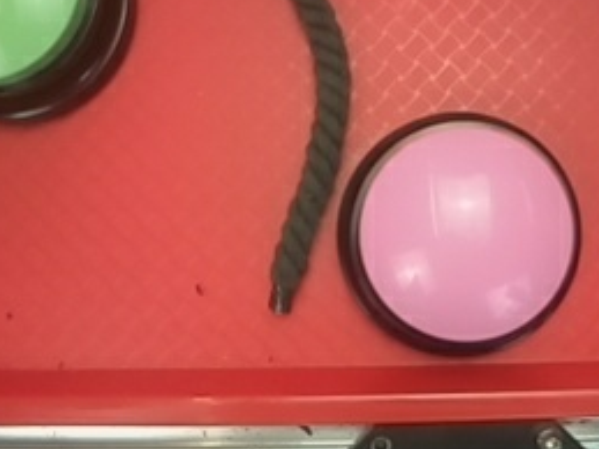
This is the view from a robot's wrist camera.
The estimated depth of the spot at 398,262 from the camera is 0.248 m.
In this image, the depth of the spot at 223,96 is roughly 0.294 m.
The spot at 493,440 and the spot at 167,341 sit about 0.125 m from each other.
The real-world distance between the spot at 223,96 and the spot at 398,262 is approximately 0.097 m.
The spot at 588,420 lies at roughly 0.268 m from the camera.
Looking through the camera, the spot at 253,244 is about 0.290 m away.
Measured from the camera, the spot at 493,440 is 0.260 m away.
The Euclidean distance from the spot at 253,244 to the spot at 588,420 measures 0.140 m.
